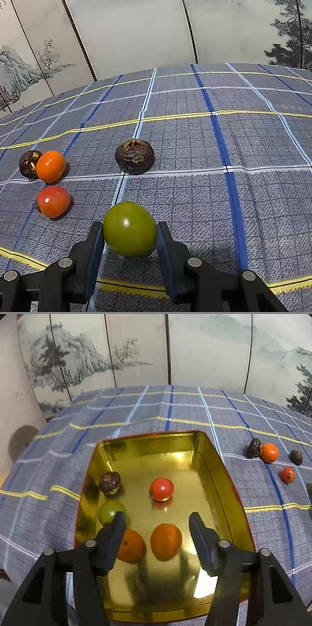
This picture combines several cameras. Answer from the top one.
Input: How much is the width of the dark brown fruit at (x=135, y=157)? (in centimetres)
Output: 3.8
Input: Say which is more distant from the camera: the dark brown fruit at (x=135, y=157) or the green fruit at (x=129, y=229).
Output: dark brown fruit
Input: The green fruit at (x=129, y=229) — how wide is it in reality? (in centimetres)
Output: 3.4
